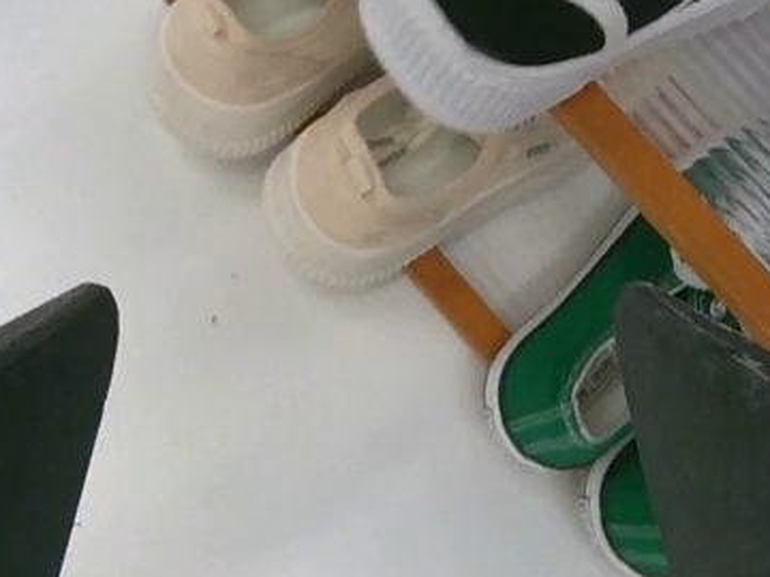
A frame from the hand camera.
Q1. How far sideways must you move the gripper to be aligned with the green shoes at pixel (x=578, y=390)?
A: right: 85 millimeters
B: left: 85 millimeters
A1. A

Q2. Determine the axial distance between the fingertips and the green shoes at pixel (x=578, y=390).
A: 25 millimeters
B: 147 millimeters
C: 45 millimeters
D: 81 millimeters
A2. D

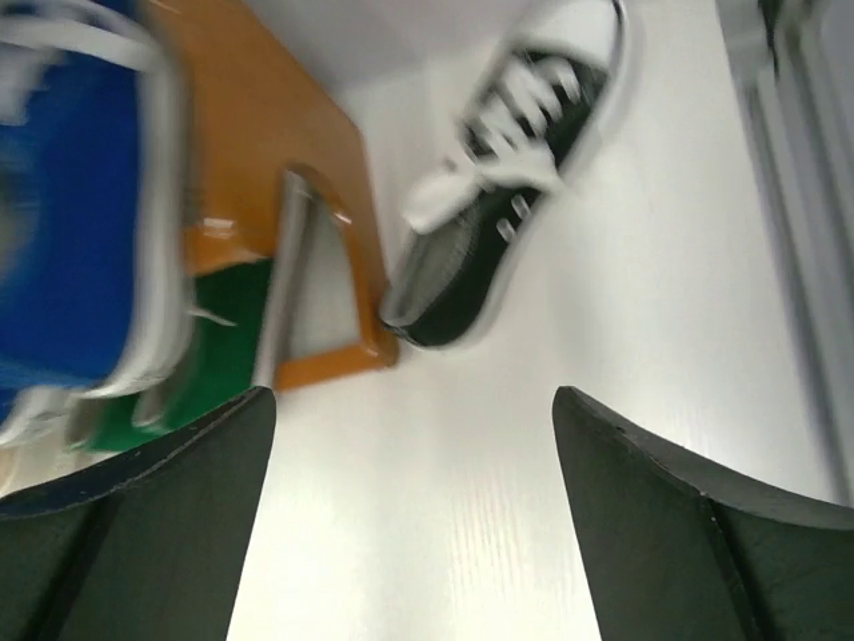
Q3. How far sideways must you move the gripper to be aligned with the loose black shoe at pixel (x=501, y=214)?
A: left: 47 millimeters
B: right: 47 millimeters
A3. B

Q4. Determine the axial distance between the fingertips and the loose black shoe at pixel (x=501, y=214).
A: 1419 millimeters
B: 161 millimeters
C: 686 millimeters
D: 332 millimeters
A4. B

